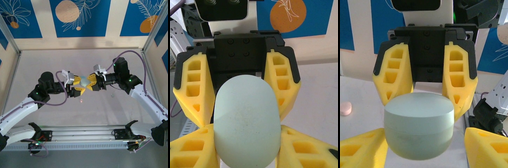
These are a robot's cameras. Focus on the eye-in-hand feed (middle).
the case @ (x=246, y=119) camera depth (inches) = 3.1
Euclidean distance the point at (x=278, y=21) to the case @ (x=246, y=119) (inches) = 26.0
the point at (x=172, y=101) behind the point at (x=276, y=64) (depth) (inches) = 18.7
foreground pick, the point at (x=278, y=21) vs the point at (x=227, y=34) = point at (x=227, y=34)
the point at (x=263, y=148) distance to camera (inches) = 2.9
